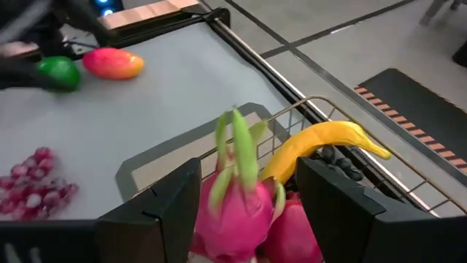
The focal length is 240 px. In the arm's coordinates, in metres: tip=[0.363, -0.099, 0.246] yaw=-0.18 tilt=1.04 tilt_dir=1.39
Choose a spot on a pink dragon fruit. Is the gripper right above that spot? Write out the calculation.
Pink dragon fruit: pixel (237, 212)
Going straight down, the gripper lands at: (243, 247)
Error right in the image ≈ -0.005 m
Error up in the image ≈ 0.023 m
Image right, in the arm's axes = (cos(yaw), sin(yaw)) = (cos(-0.18), sin(-0.18)) = (0.984, -0.179)
Image up, in the arm's axes = (-sin(yaw), cos(yaw)) = (0.179, 0.984)
Move = error right × image right + error up × image up = -0.005 × (0.984, -0.179) + 0.023 × (0.179, 0.984) = (-0.001, 0.024) m
Target = tip + move = (0.363, -0.099) + (-0.001, 0.024) = (0.362, -0.075) m
Distance to move = √((-0.001)² + 0.024²) = 0.024 m
Lined up (within 0.02 m)? 0.024 ≥ 0.02, so no
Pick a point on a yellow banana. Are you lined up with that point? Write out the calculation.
Yellow banana: pixel (321, 142)
Going straight down, the gripper lands at: (243, 247)
Error right in the image ≈ 0.101 m
Error up in the image ≈ 0.118 m
Image right, in the arm's axes = (cos(yaw), sin(yaw)) = (cos(-0.18), sin(-0.18)) = (0.984, -0.179)
Image up, in the arm's axes = (-sin(yaw), cos(yaw)) = (0.179, 0.984)
Move = error right × image right + error up × image up = 0.101 × (0.984, -0.179) + 0.118 × (0.179, 0.984) = (0.121, 0.098) m
Target = tip + move = (0.363, -0.099) + (0.121, 0.098) = (0.484, -0.001) m
Distance to move = √(0.121² + 0.098²) = 0.156 m
Lined up (within 0.02 m)? 0.156 ≥ 0.02, so no
